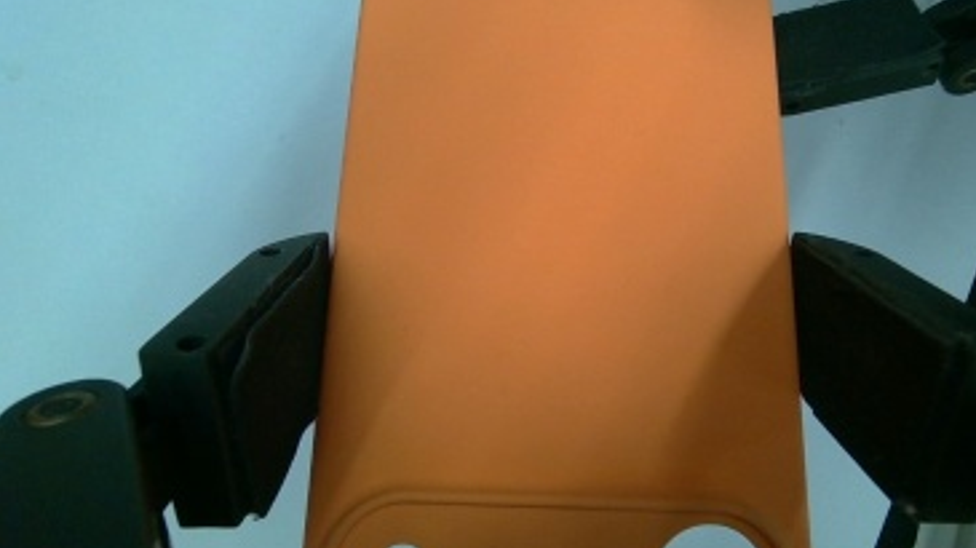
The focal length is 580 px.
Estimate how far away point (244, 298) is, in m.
0.073
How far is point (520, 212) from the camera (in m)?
0.089
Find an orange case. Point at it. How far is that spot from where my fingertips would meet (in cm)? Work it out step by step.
Where the fingertips would meet: pixel (573, 278), depth ≈ 11.2 cm
Orange case: pixel (557, 421), depth ≈ 8.4 cm
Forward = object depth - fingertip depth = 8.4 - 11.2 = -2.8 cm
Right of the fingertips ≈ -0.5 cm
Down from the fingertips ≈ 2.0 cm
Total distance = sqrt(forward^2 + right^2 + down^2) = sqrt((-2.8)^2 + (-0.5)^2 + 2.0^2) = 3.5 cm
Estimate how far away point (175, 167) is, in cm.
20.7
